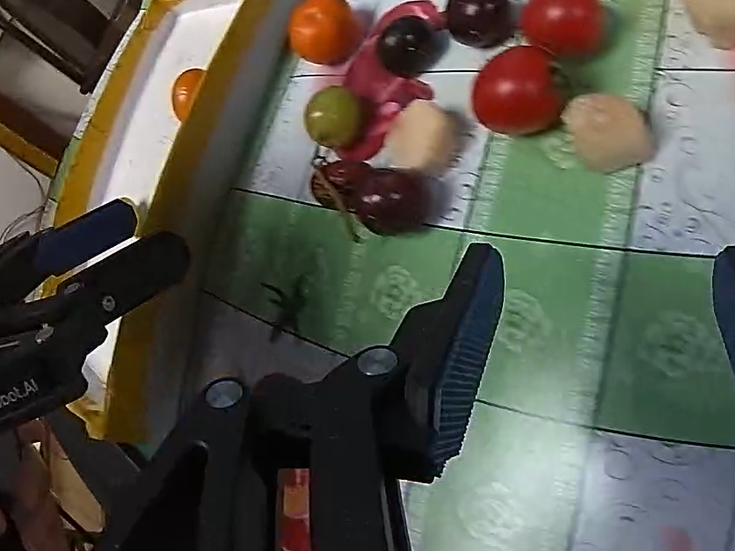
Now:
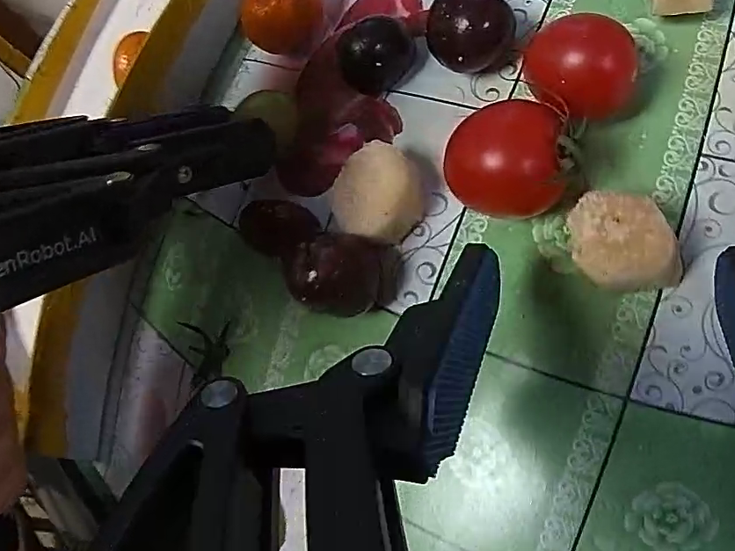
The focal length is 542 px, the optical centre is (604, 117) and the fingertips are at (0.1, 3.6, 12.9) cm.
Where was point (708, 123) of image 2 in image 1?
[660, 48]
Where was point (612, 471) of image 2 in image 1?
[623, 311]
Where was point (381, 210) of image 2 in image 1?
[426, 147]
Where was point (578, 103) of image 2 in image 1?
[562, 44]
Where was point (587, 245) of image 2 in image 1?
[580, 130]
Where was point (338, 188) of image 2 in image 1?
[388, 143]
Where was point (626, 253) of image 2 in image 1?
[610, 132]
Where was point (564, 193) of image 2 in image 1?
[561, 105]
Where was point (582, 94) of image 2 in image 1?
[564, 35]
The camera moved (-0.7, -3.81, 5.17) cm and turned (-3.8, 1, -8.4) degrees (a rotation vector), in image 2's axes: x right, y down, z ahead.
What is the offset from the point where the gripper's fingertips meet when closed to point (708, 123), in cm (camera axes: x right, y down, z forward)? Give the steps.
In image 1: (660, 48)
Lens distortion: small
Corrected for the turn = (660, 48) rotated by (3.8, -1, 8.4) degrees = (663, 20)
Shift in y = 20 − 123 = -103 px
Pixels from centre = 20 − 117 = -97 px
Depth = (focal length × move down − pixels from centre × move ahead) ÷ shift = (542 × (-3.81) − (-97) × 5.17) ÷ (-103) = (-2065.02 − (-501.49)) ÷ (-103) = -1563.53 ÷ (-103) = 15.2 cm
Right of the camera = (x − centre x) × depth ÷ focal length = (708 − 604) × 15.2 ÷ 542 = 2.9 cm
Down from the camera = (y − centre y) × depth ÷ focal length = (123 − 117) × 15.2 ÷ 542 = 0.2 cm
From the fingertips = (right, down, depth) − fingertips = (2.9, 0.2, 15.2) − (0.1, 3.6, 12.9) = (2.8, -3.4, 2.3) cm
Between the fingers? no
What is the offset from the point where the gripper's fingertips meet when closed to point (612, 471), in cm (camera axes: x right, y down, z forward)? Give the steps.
In image 1: (623, 311)
Lens distortion: too large to triangulate
Depth by eye ≈ 11.4 cm
Right of the camera ≈ 0.2 cm
Down from the camera ≈ 8.8 cm
From the fingertips = (right, down, depth) − fingertips = (0.2, 8.8, 11.4) − (0.1, 3.6, 12.9) = (0.1, 5.2, -1.5) cm
Between the fingers? no
